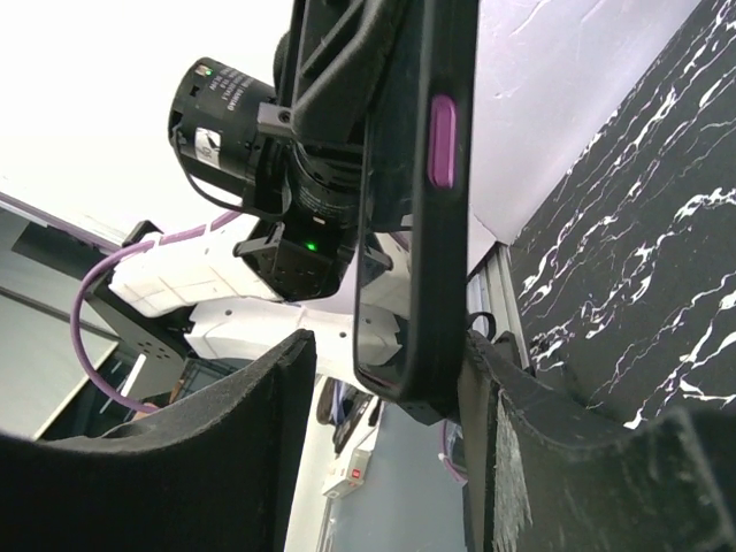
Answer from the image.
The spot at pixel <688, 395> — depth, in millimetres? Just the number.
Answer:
300
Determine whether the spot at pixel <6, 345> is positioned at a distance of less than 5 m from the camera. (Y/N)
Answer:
Y.
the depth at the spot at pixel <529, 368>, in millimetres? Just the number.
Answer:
499
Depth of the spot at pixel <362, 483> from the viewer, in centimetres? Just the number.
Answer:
80.1
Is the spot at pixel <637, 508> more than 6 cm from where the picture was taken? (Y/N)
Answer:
N.
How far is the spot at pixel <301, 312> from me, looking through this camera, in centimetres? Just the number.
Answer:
48.4
